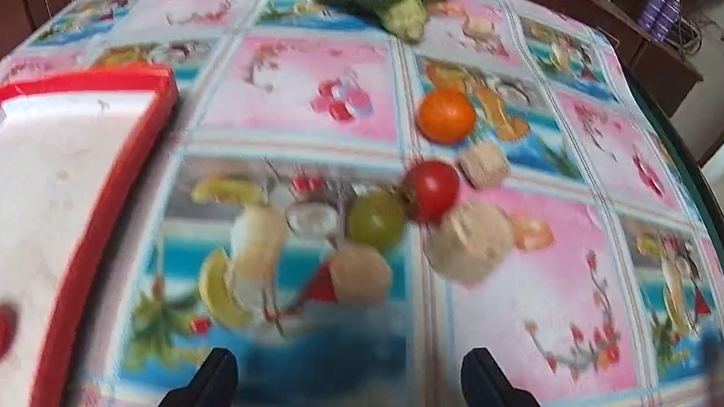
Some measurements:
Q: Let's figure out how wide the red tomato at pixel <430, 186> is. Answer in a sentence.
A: The real-world width of the red tomato at pixel <430, 186> is close to 1.0 inches.
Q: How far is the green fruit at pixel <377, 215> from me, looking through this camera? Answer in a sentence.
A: The scene depth at the green fruit at pixel <377, 215> is 6.0 inches.
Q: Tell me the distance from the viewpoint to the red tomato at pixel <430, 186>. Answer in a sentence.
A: The camera's distance to the red tomato at pixel <430, 186> comes out to 6.2 inches.
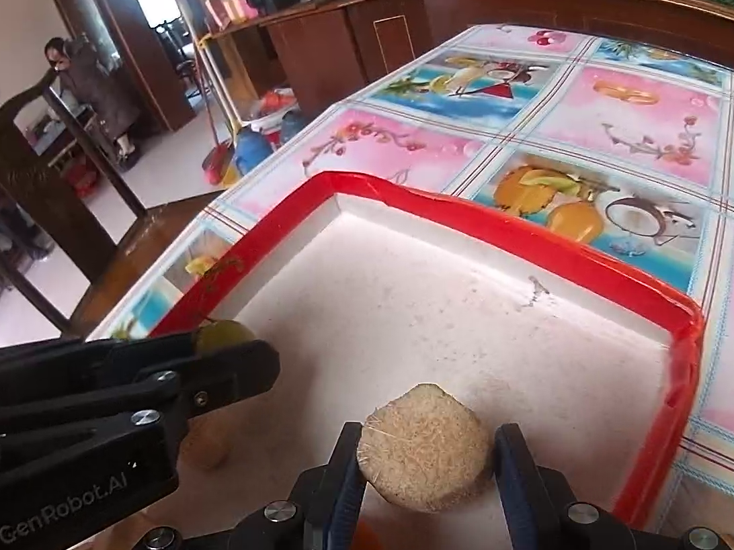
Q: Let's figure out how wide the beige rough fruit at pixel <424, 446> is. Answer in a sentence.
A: The real-world width of the beige rough fruit at pixel <424, 446> is close to 1.3 inches.
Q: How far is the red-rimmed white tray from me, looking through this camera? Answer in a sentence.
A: The scene depth at the red-rimmed white tray is 7.4 inches.
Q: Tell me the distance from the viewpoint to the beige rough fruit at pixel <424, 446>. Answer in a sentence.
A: The camera's distance to the beige rough fruit at pixel <424, 446> comes out to 4.0 inches.
